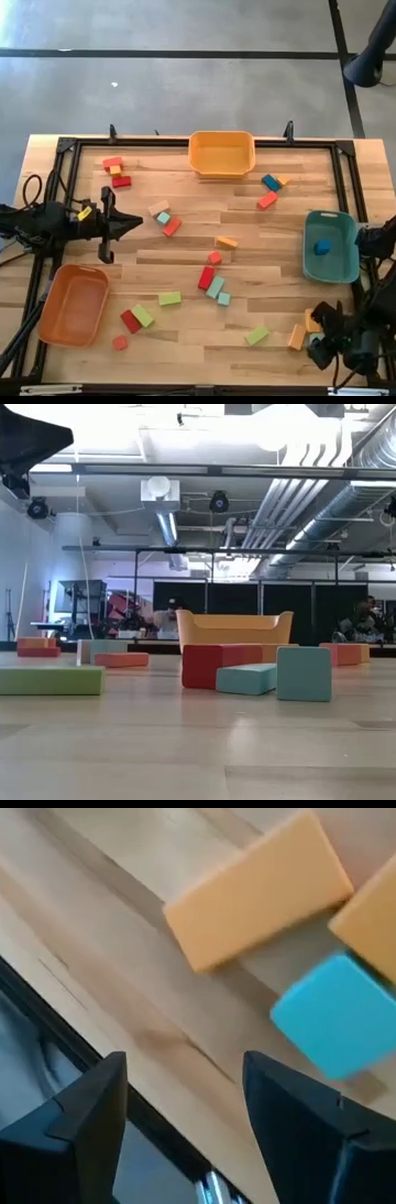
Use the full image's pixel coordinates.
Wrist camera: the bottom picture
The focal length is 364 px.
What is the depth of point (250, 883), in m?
0.124
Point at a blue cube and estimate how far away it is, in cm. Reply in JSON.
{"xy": [345, 1017], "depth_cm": 11.3}
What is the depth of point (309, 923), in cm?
13.1
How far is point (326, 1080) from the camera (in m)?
0.149
